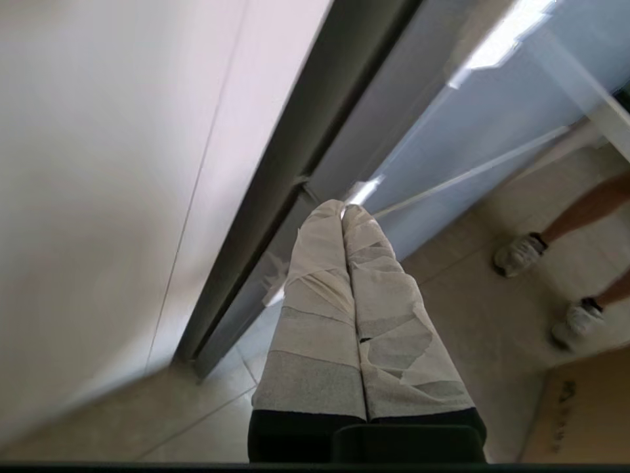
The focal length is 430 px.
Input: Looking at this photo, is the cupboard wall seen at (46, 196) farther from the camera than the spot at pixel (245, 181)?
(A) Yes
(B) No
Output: B
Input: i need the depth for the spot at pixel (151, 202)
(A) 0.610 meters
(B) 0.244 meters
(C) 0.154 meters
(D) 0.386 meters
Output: D
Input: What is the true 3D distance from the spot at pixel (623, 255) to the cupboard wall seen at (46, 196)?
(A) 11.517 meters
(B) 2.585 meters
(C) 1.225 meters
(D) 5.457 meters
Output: B
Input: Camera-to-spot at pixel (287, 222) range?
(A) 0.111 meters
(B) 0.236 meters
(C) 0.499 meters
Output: C
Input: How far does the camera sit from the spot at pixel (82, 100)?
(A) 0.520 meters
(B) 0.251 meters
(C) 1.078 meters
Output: B
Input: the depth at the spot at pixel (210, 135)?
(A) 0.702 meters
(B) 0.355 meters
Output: B
